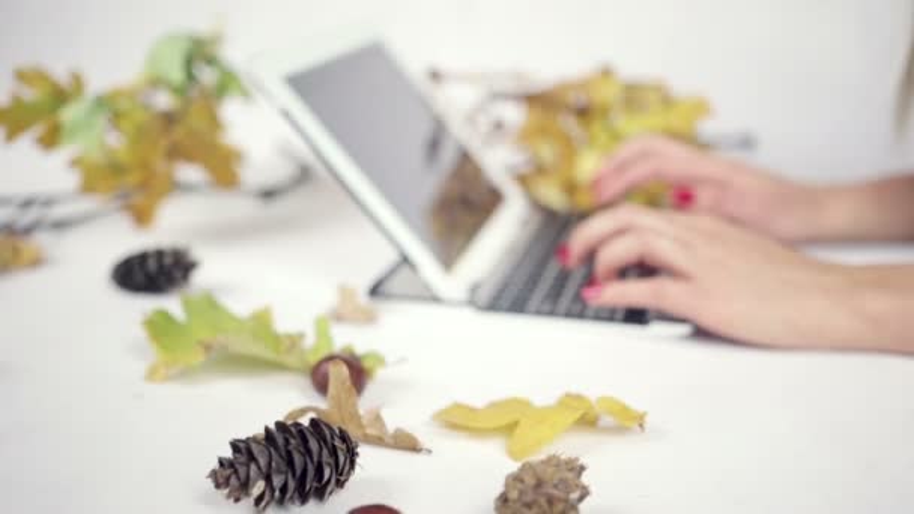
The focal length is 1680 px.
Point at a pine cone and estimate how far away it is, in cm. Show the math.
Pixel: (154, 271)
Edges: (111, 277), (196, 263)
Apparent size = √((196 − 111)² + (277 − 263)²) = 86 px
Real size ≈ 5.0 cm
Distance from the camera = focal length × real size ÷ apparent size = 1680 × 5.0 ÷ 86 = 97.7 cm
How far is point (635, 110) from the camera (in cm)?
112.1
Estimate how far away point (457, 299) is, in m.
0.94
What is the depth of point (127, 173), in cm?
106.4
